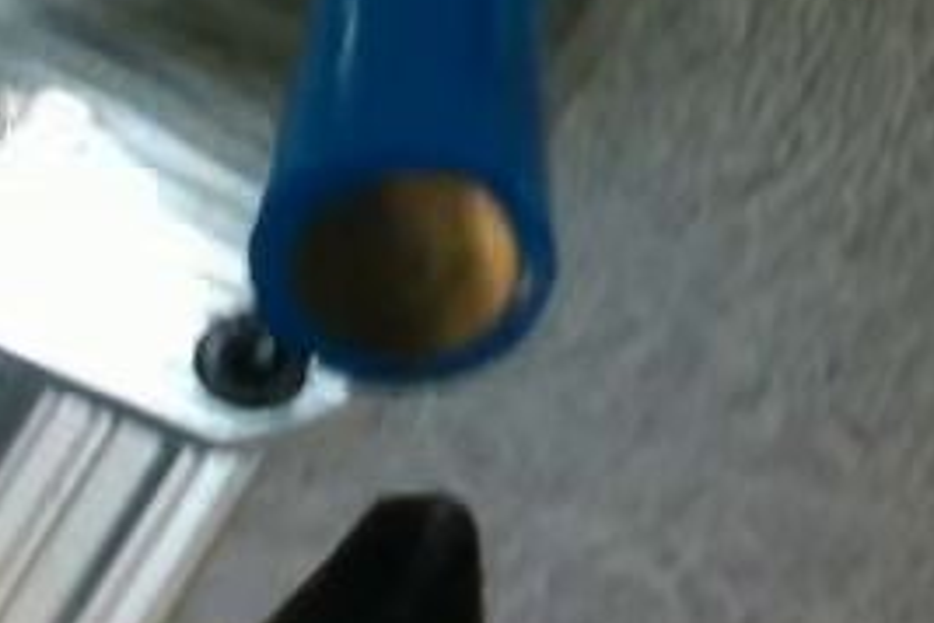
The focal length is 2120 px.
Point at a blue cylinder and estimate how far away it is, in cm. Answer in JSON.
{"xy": [404, 243], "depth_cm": 12.7}
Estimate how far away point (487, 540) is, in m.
0.257
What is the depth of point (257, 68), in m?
0.182
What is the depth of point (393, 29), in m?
0.143
